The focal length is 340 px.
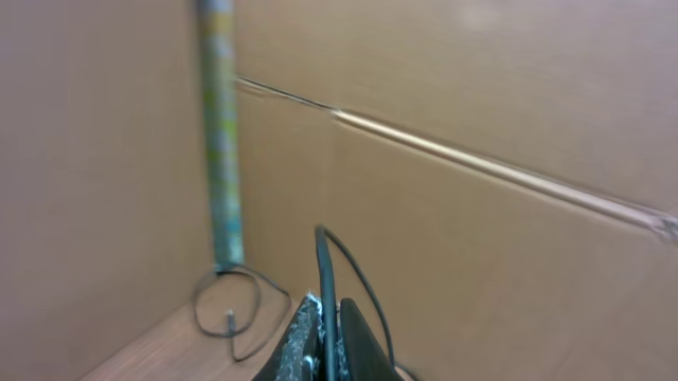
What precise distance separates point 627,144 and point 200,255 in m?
0.679

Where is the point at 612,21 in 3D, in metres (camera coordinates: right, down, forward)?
(0.246, -0.149, 0.303)

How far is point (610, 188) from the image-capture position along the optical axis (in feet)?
1.163

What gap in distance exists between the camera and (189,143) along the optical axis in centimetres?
55.6

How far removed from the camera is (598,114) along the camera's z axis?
33.5cm

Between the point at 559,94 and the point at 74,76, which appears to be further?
the point at 74,76

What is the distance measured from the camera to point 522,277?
0.447m

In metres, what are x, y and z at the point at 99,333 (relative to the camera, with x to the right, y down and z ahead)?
(-0.389, 0.238, 0.559)

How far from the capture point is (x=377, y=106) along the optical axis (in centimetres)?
46.4

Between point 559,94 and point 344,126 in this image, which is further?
point 344,126

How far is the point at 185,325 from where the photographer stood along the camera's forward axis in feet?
2.195

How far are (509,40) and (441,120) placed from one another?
110 mm

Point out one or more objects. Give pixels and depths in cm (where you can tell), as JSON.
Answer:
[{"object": "cardboard wall", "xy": [478, 243], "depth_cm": 46.1}, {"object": "thin black cord", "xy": [321, 264]}, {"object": "vertical patterned strip", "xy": [217, 126], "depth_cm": 59.0}]

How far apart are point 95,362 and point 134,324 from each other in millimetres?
75

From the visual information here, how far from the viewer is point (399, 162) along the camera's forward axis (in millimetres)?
479

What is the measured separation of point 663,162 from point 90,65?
1.984 feet

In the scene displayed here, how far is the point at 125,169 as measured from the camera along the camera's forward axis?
48.7 centimetres
